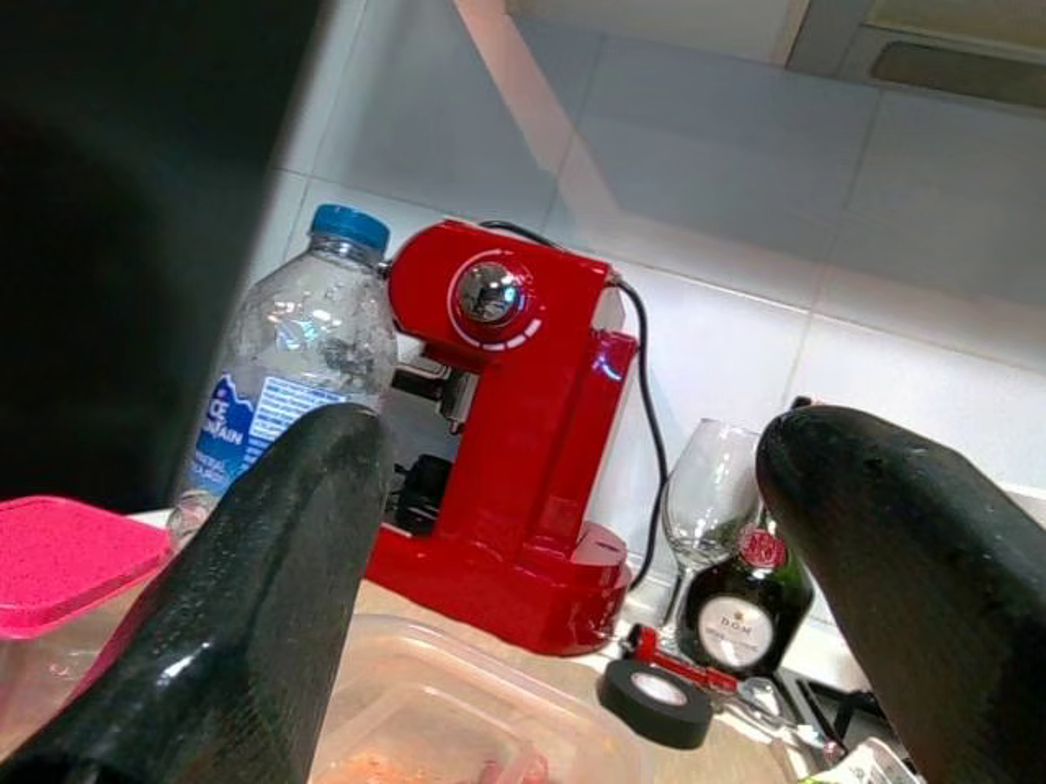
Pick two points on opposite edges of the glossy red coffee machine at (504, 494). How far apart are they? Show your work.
Actual span ≈ 28.8 cm
Edges: (495, 635), (522, 239)
Span in the image = sqrt((522 - 495)^2 + (635 - 239)^2) = 397 px
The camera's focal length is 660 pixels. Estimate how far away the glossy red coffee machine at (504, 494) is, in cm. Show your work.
Depth = focal length * actual span / span in the image = 660 * 28.8 / 397 = 47.9 cm
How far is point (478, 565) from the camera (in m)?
0.47
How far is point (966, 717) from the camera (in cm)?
6.3
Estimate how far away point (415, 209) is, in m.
0.75
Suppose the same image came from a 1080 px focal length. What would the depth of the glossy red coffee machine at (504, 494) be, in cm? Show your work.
Depth = focal length * actual span / span in the image = 1080 * 28.8 / 397 = 78.3 cm
